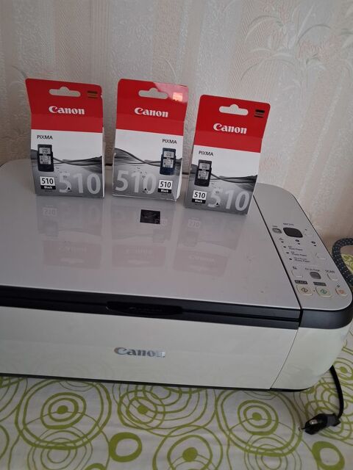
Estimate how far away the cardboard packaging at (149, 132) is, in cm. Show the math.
Edge pixels: (152, 81), (144, 197)
Actual size ≈ 15.5 cm
Size in the image = sqrt((152 - 144)^2 + (197 - 81)^2) = 116 px
Focal length ≈ 370 px
Distance from the camera = focal length * actual size / size in the image = 370 * 15.5 / 116 = 49.4 cm
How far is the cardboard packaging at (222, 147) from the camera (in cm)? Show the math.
Edge pixels: (234, 98), (218, 211)
Actual size ≈ 15.0 cm
Size in the image = sqrt((234 - 218)^2 + (211 - 98)^2) = 114 px
Distance from the camera = focal length * actual size / size in the image = 370 * 15.0 / 114 = 48.7 cm
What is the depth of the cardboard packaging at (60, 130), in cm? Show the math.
Edge pixels: (62, 81), (66, 195)
Actual size ≈ 14.5 cm
Size in the image = sqrt((66 - 62)^2 + (195 - 81)^2) = 114 px
Distance from the camera = focal length * actual size / size in the image = 370 * 14.5 / 114 = 47.1 cm
